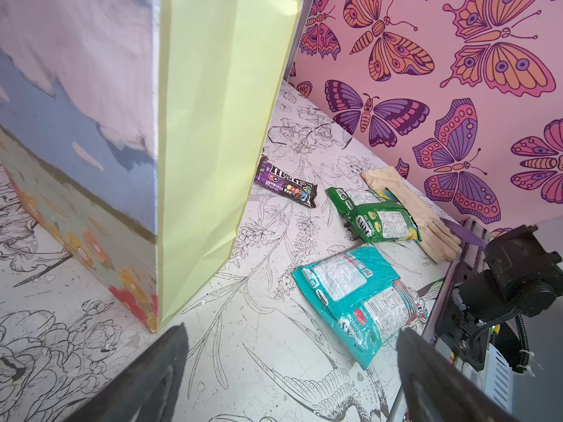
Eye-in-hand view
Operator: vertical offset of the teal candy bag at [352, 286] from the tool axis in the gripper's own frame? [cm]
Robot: 14 centimetres down
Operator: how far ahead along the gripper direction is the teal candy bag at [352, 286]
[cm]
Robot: about 17 centimetres
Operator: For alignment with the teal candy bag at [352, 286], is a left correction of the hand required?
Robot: no
